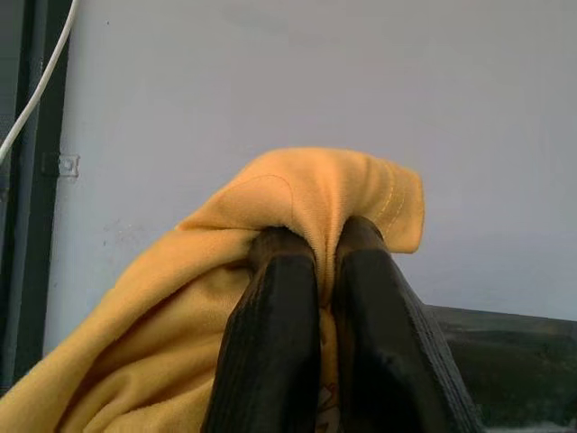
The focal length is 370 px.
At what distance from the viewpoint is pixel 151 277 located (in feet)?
0.288

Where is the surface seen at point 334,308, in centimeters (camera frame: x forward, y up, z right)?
(7.9, -2.1, 1.0)

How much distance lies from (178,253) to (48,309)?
2.349 feet

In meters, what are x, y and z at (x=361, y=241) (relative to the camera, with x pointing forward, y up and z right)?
(0.078, -0.006, 0.015)

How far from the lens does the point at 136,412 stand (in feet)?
0.250

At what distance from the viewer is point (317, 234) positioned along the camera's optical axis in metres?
0.079

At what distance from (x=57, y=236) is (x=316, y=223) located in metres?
0.723

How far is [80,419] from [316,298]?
0.058 m

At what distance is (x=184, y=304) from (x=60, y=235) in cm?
69.2

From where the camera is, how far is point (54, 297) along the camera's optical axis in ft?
2.151

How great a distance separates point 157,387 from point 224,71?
620 mm

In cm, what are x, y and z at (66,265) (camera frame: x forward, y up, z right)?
(65.5, -9.8, -39.8)

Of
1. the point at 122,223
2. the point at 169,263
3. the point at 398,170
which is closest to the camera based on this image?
the point at 169,263

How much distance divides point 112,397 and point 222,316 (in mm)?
28

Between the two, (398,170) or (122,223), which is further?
(122,223)

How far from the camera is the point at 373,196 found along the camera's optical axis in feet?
0.331

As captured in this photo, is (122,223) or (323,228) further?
(122,223)

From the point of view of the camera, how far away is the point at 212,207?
0.097 meters

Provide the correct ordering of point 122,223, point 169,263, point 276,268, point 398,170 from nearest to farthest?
1. point 276,268
2. point 169,263
3. point 398,170
4. point 122,223

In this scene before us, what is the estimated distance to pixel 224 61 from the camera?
2.069 ft

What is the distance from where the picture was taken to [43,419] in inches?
2.80

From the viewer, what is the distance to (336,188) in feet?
0.286

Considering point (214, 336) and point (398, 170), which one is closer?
point (214, 336)
